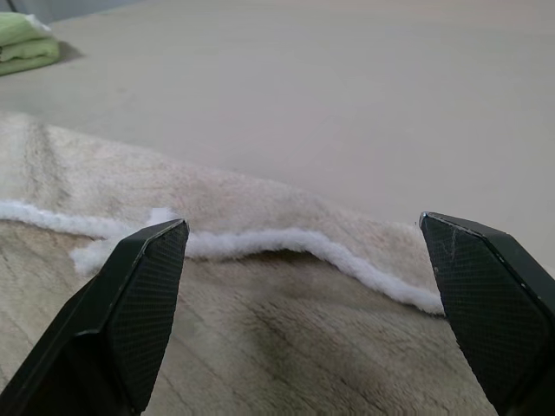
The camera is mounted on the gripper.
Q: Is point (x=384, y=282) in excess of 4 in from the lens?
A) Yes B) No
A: A
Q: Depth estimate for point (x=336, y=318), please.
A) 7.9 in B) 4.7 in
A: B
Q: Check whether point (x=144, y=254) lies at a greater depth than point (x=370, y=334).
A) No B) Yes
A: A
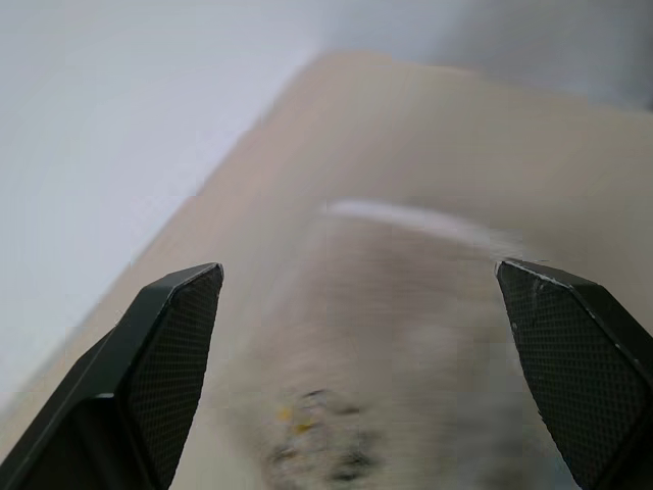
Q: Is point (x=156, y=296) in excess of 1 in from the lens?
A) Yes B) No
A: A
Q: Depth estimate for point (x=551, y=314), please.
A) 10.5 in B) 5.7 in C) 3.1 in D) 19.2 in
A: C
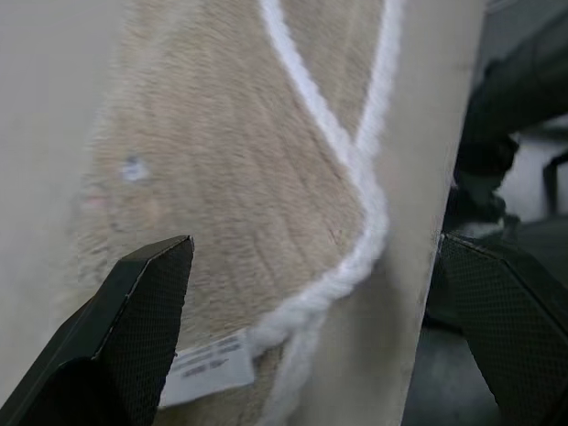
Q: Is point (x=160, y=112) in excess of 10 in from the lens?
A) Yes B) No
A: B
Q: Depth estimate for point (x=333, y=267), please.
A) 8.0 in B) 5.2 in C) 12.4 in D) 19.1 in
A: B
